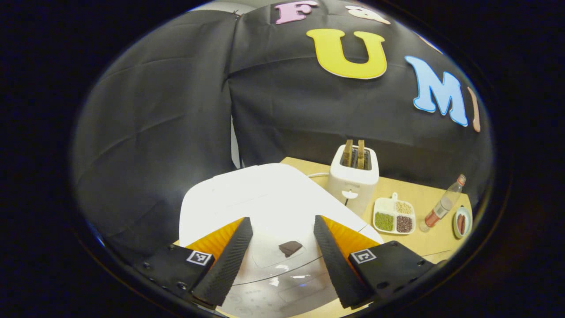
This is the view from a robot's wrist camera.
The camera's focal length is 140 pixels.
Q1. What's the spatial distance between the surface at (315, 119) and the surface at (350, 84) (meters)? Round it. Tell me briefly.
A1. The distance is about 0.24 metres.

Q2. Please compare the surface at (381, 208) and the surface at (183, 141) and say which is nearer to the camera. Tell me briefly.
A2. The surface at (381, 208) is closest.

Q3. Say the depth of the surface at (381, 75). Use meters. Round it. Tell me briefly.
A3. Looks like 0.35 metres.

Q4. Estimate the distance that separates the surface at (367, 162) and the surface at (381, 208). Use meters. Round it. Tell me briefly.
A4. Approximately 0.19 metres.

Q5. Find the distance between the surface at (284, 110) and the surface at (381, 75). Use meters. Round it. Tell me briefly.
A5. approx 0.49 metres

